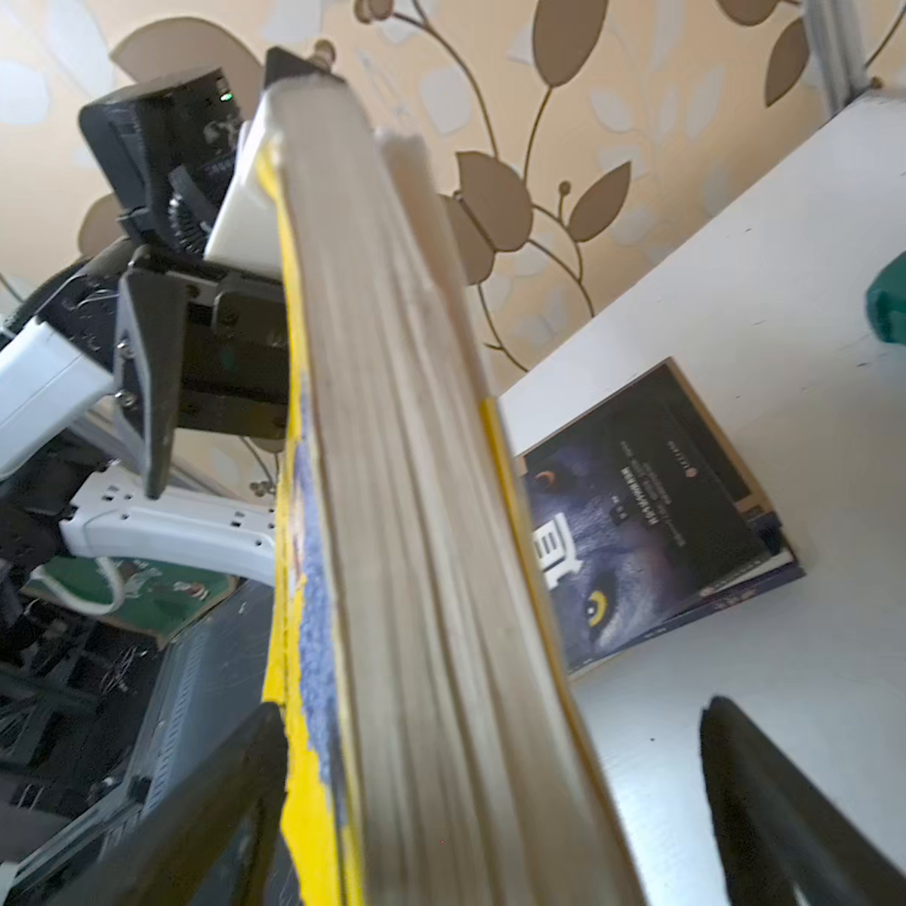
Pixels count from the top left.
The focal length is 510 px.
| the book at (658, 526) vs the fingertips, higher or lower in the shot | Higher |
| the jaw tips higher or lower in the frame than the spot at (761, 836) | Higher |
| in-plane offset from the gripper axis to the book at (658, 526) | Right 112 mm; down 103 mm |
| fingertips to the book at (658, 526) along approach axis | 210 mm |
